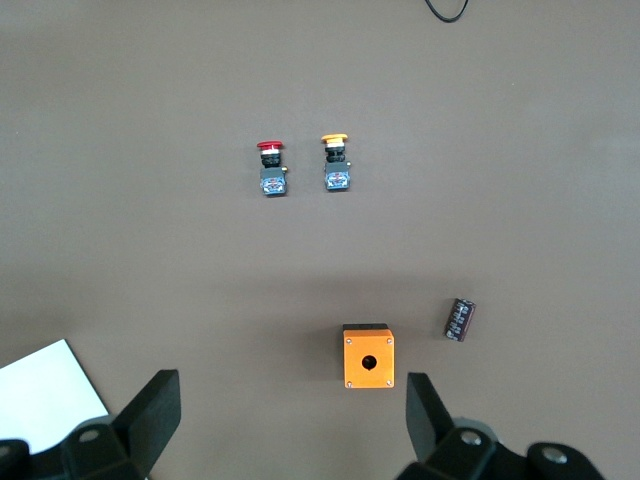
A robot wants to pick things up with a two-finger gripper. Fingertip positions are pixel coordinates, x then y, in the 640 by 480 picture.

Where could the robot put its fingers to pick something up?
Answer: [[337, 354], [397, 353]]

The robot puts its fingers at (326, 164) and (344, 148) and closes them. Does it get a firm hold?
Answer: No

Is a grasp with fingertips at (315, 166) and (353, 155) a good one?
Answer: Yes

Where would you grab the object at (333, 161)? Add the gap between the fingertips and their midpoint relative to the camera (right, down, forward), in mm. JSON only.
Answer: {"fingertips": [[318, 164], [354, 161]], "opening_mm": 55, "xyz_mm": [21, -118, 586]}

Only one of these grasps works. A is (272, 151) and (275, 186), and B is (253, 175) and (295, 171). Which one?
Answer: B

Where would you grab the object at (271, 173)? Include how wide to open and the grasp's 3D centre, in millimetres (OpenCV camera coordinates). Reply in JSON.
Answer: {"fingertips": [[256, 169], [291, 168]], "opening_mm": 53, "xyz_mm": [-73, -110, 588]}

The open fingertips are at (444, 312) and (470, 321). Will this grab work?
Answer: Yes

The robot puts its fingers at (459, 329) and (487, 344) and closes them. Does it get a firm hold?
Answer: No

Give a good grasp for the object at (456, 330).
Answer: [[439, 314], [473, 326]]

